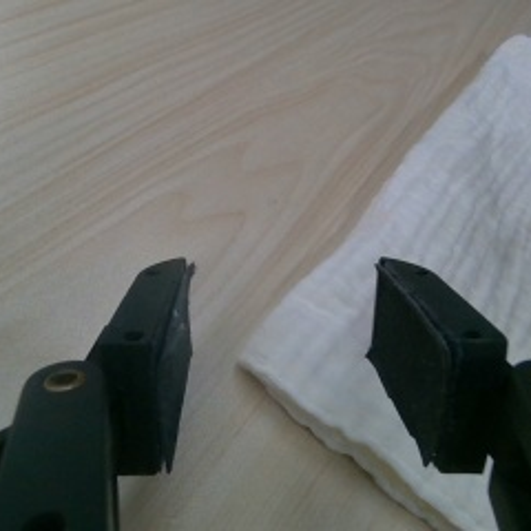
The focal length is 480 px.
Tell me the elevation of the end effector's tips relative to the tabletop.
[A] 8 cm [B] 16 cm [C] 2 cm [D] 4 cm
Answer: D
